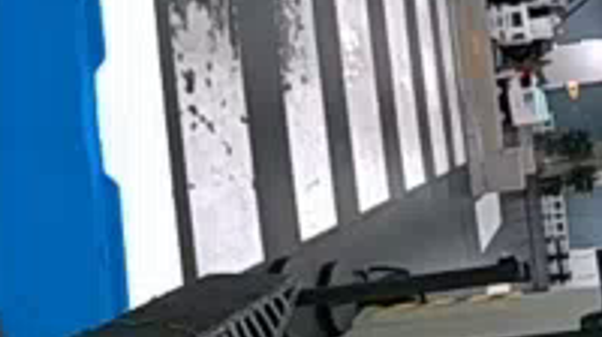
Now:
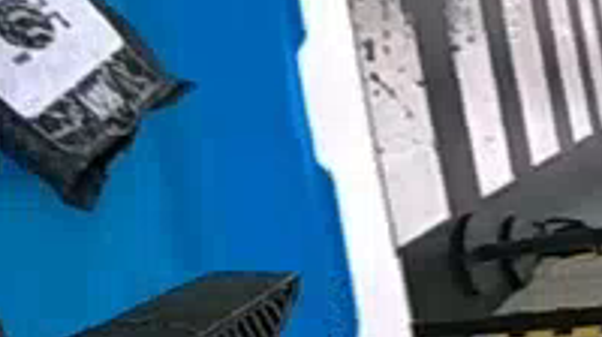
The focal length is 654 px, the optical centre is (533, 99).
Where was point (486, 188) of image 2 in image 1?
[306, 232]
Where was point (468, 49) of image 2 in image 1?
[300, 89]
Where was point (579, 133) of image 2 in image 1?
[411, 182]
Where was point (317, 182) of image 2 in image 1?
[101, 190]
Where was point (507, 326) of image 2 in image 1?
out of view
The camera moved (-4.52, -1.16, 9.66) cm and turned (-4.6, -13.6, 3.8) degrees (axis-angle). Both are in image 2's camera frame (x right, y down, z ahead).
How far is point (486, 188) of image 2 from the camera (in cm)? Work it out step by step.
Match in image 1: (306, 232)
Lens distortion: small
With the camera's turn undone = (306, 232) rotated by (4.6, 13.6, -3.8) degrees = (478, 182)
Disparity in x = 478 − 486 = -8 px, too small to triangulate
Estimated depth ≈ 277.9 cm
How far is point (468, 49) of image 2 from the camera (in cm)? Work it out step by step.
Match in image 1: (300, 89)
Lens distortion: small
With the camera's turn undone = (300, 89) rotated by (4.6, 13.6, -3.8) degrees = (462, 48)
Disparity in x = 462 − 468 = -6 px, too small to triangulate
Estimated depth ≈ 284.6 cm
